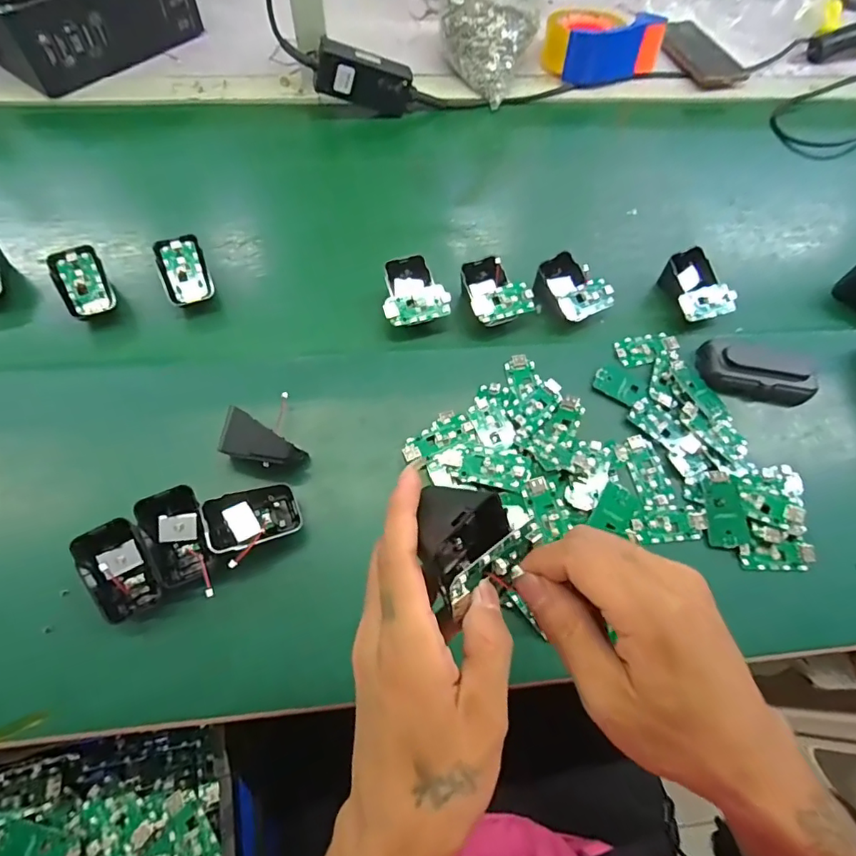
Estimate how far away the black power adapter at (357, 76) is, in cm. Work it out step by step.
Endpoints: (317, 63), (411, 96)
True size ≈ 12.2 cm
Size in pixels = √((411 - 317)² + (96 - 63)²) = 100 px
Focal length ≈ 510 px
Distance = focal length × true size / size in pixels = 510 × 12.2 / 100 = 62.2 cm
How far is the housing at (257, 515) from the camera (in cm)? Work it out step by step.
Endpoints: (203, 531), (298, 504)
True size ≈ 7.6 cm
Size in pixels = √((298 - 203)² + (531 - 504)²) = 99 px
Distance = focal length × true size / size in pixels = 510 × 7.6 / 99 = 39.2 cm
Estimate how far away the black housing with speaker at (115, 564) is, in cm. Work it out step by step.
Endpoints: (96, 527), (136, 612)
True size ≈ 6.9 cm
Size in pixels = √((136 - 96)² + (612 - 527)²) = 94 px
Distance = focal length × true size / size in pixels = 510 × 6.9 / 94 = 37.4 cm
